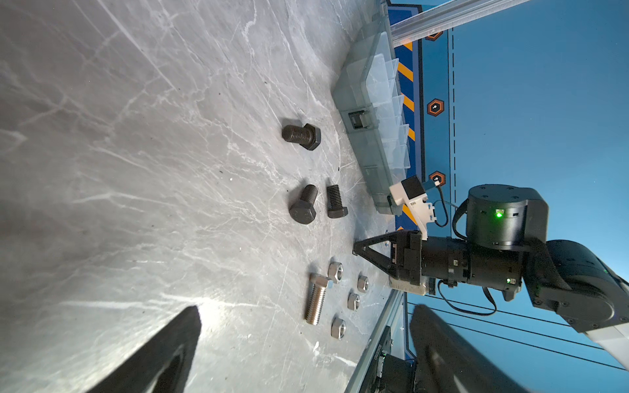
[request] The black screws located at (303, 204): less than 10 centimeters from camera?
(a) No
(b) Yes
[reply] a
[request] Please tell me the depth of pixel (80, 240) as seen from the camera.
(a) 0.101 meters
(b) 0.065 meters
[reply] a
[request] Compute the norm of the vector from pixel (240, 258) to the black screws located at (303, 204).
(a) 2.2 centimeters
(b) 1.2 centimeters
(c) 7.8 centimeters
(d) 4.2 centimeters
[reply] c
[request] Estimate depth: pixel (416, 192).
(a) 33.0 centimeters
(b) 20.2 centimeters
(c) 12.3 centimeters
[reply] a
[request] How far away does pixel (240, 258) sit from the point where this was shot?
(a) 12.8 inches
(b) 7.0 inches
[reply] b
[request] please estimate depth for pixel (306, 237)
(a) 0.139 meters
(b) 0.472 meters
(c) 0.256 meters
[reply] c
